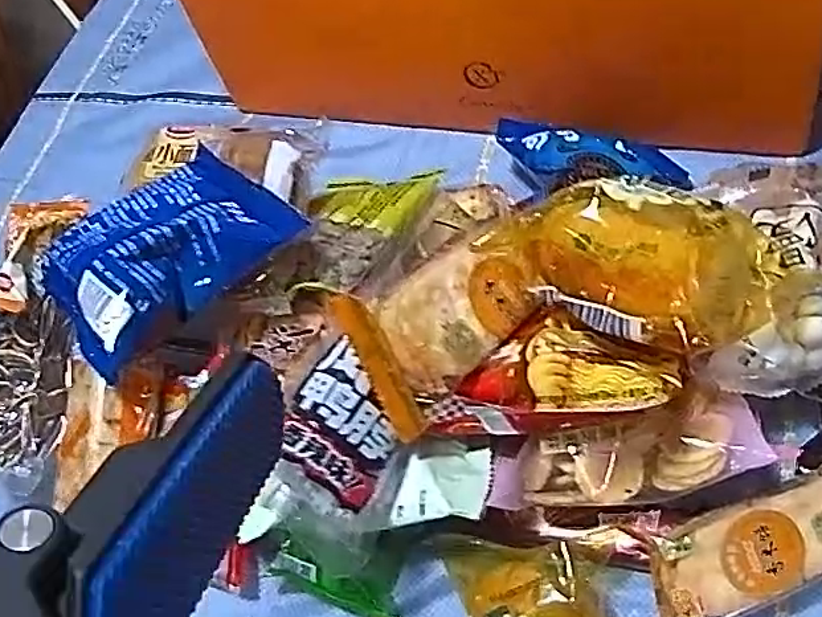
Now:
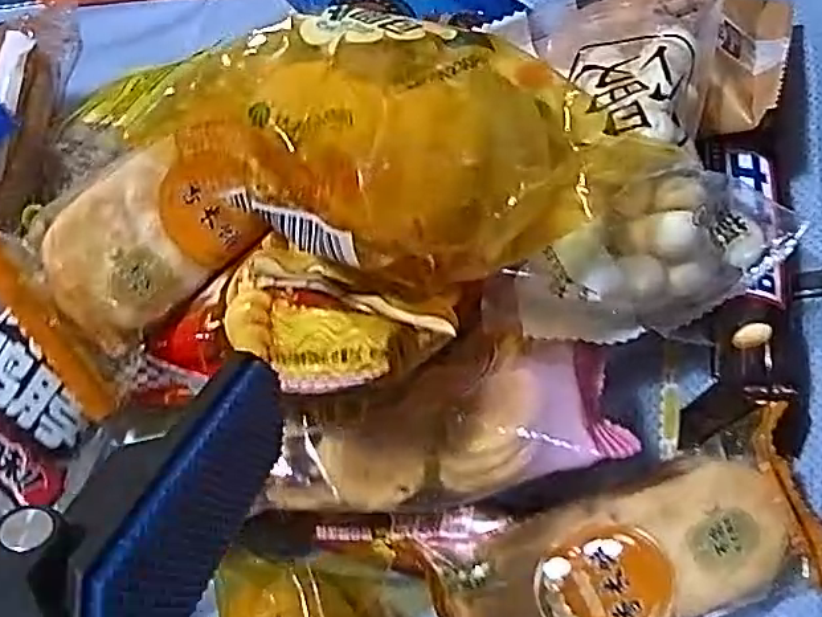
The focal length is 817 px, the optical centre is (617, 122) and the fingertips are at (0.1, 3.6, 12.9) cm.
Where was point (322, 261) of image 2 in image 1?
[596, 336]
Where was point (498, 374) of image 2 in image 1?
[694, 416]
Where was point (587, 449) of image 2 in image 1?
[766, 455]
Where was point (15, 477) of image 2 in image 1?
[342, 480]
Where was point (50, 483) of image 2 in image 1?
[370, 486]
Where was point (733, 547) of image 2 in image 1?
out of view
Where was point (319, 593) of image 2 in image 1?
[570, 563]
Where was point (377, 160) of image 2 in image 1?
[667, 276]
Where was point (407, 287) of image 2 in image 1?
[659, 355]
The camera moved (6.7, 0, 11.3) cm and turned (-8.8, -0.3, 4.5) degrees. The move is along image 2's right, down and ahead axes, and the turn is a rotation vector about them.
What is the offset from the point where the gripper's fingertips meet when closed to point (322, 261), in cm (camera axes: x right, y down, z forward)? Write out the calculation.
Same point in image 1: (596, 336)
Lens distortion: noticeable, but triangulation still works here
With the camera's turn undone = (596, 336) rotated by (8.8, 0.3, -4.5) degrees = (612, 207)
Disparity in x = 612 - 322 = 290 px
Pixels from centre = 612 - 617 = -5 px
Depth = (focal length × move right - pixels from centre × move ahead) / disparity = (817 × 6.7 - (-5) × 11.3) / 290 = (5473.9 - (-56.5)) / 290 = 5530.4 / 290 = 19.1 cm
Right of the camera ≈ -7.3 cm
Down from the camera ≈ 3.4 cm
Offset = (right, down, depth) - fingertips = (-7.3, 3.4, 19.1) - (0.1, 3.6, 12.9) = (-7.4, -0.2, 6.2) cm
Would closing now pinch that exact spot? no
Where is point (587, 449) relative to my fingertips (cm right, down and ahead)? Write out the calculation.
Same point in image 1: (766, 455)
Lens distortion: too large to triangulate
Depth by eye ≈ 16.2 cm
Right of the camera ≈ -0.6 cm
Down from the camera ≈ 6.9 cm
Offset = (right, down, depth) - fingertips = (-0.6, 6.9, 16.2) - (0.1, 3.6, 12.9) = (-0.7, 3.3, 3.3) cm
Would closing now pinch that exact spot? no
